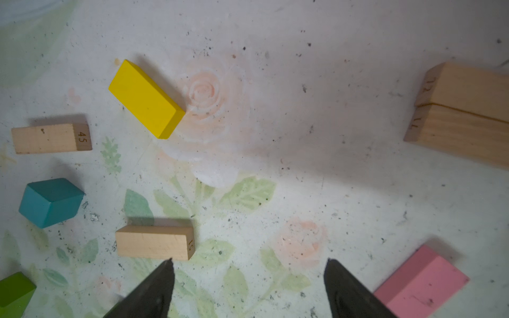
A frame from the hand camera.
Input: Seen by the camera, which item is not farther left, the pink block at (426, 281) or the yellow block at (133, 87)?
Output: the pink block
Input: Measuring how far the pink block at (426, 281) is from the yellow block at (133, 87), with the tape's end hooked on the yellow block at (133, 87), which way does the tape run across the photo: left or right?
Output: right
